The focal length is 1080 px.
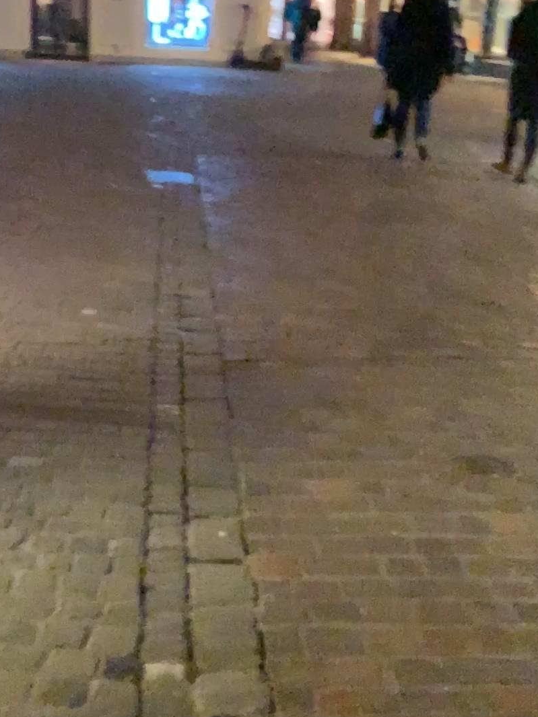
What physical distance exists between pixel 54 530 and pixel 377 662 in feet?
3.03

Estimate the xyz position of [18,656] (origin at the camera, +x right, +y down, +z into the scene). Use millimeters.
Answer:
(-515, 616, 2174)

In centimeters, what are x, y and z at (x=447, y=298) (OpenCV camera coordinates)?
(82, -27, 504)

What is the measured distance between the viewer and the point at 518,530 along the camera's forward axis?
286 cm

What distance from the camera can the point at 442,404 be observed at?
372cm

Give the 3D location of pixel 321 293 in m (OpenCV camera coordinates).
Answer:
(0.24, -0.30, 5.03)

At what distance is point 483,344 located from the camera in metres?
4.40

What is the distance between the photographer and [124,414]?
351cm

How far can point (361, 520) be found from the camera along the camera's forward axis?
113 inches

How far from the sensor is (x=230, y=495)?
299 cm

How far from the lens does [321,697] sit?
2130mm

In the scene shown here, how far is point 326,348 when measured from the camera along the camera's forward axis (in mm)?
4263

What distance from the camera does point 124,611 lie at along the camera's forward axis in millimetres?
2386
